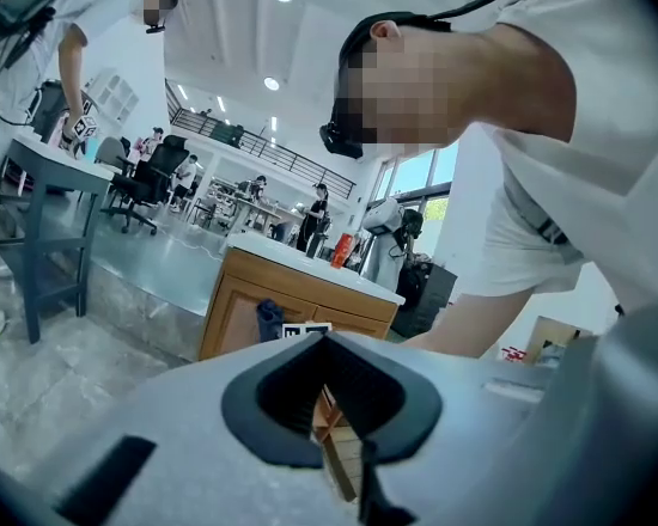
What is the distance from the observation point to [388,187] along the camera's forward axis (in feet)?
17.445

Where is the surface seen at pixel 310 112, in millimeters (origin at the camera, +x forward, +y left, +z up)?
(5458, 636, 5663)

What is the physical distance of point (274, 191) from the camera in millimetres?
6271

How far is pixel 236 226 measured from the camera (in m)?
2.029

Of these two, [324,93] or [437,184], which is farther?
[324,93]

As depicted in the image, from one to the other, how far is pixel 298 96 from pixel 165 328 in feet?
25.865

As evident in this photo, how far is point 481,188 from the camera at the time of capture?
86.84 inches

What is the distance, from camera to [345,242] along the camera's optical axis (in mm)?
881

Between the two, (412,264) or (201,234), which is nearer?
(412,264)

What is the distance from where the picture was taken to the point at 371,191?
20.019 ft

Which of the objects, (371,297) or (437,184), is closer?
(371,297)

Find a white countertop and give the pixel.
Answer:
[315, 265]

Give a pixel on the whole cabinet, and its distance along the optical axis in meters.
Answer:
(288,300), 0.497 meters

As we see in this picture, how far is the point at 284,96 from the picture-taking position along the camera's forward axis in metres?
4.971

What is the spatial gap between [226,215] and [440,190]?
21.103 feet

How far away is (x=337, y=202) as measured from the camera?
6776 mm

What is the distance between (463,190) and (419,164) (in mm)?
2266

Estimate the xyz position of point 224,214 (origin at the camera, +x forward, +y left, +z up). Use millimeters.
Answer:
(5631, 3707, 1680)

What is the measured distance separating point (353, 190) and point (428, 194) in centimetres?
385.2
